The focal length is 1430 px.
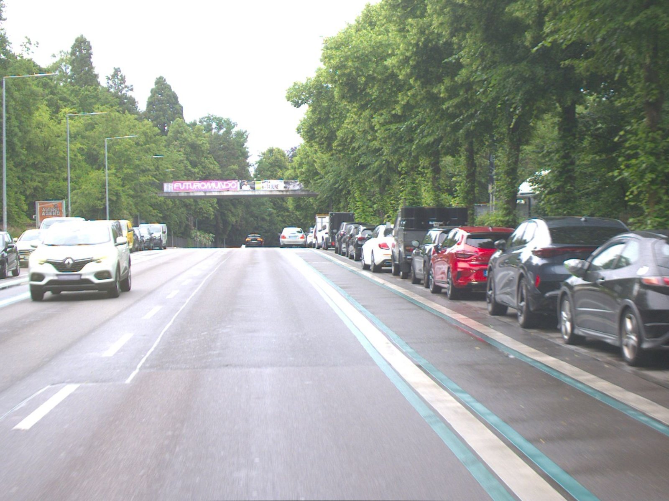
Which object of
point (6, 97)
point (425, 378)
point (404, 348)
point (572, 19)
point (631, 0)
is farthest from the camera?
point (6, 97)

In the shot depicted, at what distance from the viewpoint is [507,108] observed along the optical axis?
41173 mm

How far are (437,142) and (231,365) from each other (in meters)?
41.5

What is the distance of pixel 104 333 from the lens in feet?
65.4

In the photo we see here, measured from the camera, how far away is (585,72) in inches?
1318

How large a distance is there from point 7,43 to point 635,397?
224 ft

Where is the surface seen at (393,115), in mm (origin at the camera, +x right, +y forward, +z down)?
(2400, 58221, -5461)

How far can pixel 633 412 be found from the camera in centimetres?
1140

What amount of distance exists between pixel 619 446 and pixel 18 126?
229 feet

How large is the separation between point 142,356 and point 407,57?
2489cm

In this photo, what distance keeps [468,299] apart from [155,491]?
19274 mm

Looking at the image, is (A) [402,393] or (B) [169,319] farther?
(B) [169,319]

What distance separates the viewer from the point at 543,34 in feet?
103

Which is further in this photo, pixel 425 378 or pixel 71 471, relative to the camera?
pixel 425 378

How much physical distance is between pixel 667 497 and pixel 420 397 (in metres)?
4.66

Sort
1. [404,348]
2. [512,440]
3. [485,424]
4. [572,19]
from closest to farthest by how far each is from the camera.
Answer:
[512,440] → [485,424] → [404,348] → [572,19]

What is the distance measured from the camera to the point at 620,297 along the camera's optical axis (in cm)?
1596

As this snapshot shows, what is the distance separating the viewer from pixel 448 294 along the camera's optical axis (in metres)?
28.7

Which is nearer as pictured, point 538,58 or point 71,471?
point 71,471

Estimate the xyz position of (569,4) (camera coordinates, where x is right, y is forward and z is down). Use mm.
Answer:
(4780, 29136, -4968)

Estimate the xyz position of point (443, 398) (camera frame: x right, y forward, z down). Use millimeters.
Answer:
(941, 12411, 1278)

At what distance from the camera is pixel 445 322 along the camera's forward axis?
69.9 ft

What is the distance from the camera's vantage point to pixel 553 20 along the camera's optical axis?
3149 cm
